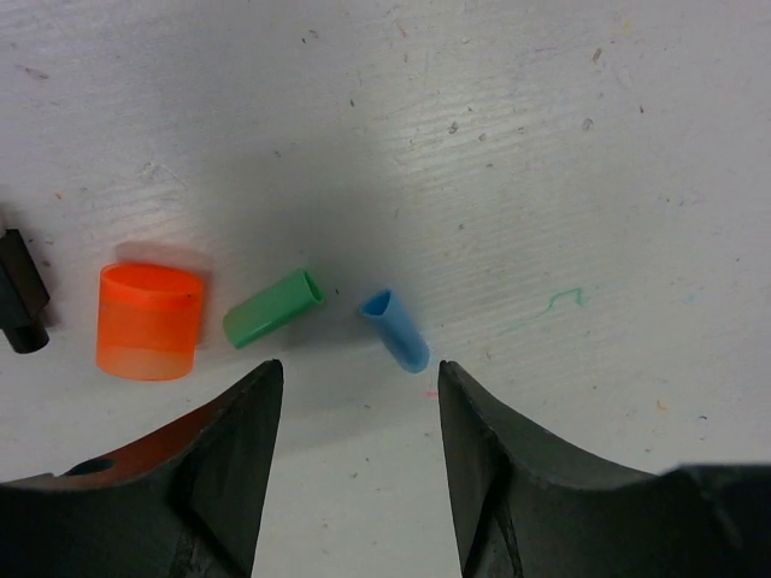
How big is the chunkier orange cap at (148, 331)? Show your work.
True size ≈ 3.4 cm
Edge pixels: (146, 380), (152, 264)
Size in pixels = √((152 - 146)² + (380 - 264)²) = 116 px
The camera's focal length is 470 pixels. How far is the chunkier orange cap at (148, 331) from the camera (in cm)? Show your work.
Depth = focal length · true size / size in pixels = 470 · 3.4 / 116 = 13.8 cm
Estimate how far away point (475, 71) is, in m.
0.125
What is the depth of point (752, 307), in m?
0.197
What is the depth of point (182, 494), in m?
0.075
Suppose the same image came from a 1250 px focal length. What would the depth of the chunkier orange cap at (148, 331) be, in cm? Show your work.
Depth = focal length · true size / size in pixels = 1250 · 3.4 / 116 = 36.6 cm
